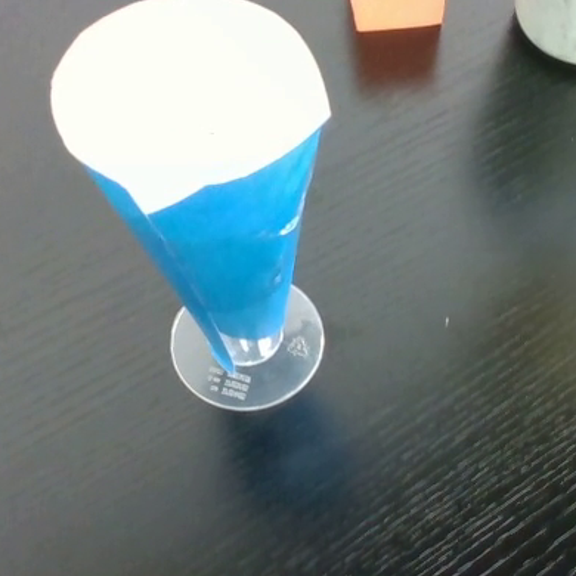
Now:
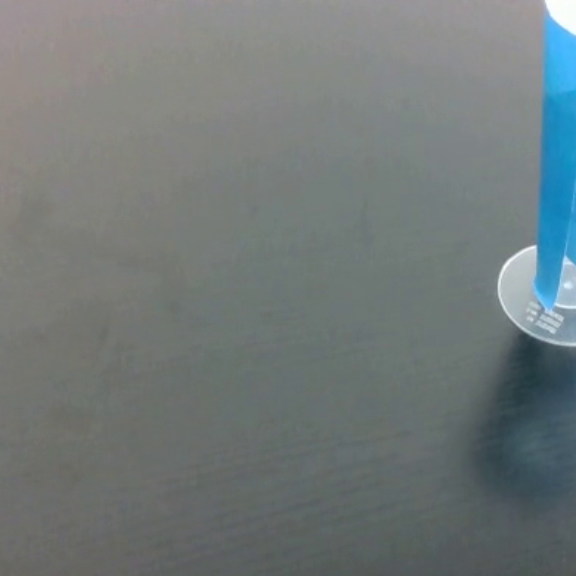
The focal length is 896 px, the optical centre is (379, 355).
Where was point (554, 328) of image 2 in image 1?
[243, 393]
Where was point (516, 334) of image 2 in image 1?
[207, 406]
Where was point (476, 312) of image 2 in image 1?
[152, 396]
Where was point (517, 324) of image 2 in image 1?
[203, 397]
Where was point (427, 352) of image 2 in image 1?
[105, 467]
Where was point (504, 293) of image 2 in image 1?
[179, 362]
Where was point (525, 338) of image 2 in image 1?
[217, 409]
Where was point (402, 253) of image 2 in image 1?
[50, 340]
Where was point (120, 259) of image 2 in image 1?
out of view
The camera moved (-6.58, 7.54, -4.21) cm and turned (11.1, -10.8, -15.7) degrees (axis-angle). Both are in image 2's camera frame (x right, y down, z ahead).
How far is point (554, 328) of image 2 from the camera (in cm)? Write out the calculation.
Match in image 1: (243, 393)
Lens distortion: small
Corrected for the turn = (243, 393) rotated by (-11.1, 10.8, 15.7) degrees = (381, 551)
Disparity in y = 551 − 328 = 223 px
Pixels from centre = 551 − 355 = 196 px
Depth = (focal length × move down − pixels from centre × move ahead) / disparity = (896 × 7.54 − 196 × (-4.21)) / 223 = (6755.84 − (-825.16)) / 223 = 7581 / 223 = 34.0 cm
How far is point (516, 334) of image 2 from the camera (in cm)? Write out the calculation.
Match in image 1: (207, 406)
Lens distortion: small
Corrected for the turn = (207, 406) rotated by (-11.1, 10.8, 15.7) degrees = (343, 553)
Disparity in y = 553 − 334 = 219 px
Pixels from centre = 553 − 355 = 198 px
Depth = (focal length × move down − pixels from centre × move ahead) / disparity = (896 × 7.54 − 198 × (-4.21)) / 219 = (6755.84 − (-833.58)) / 219 = 7589.42 / 219 = 34.7 cm
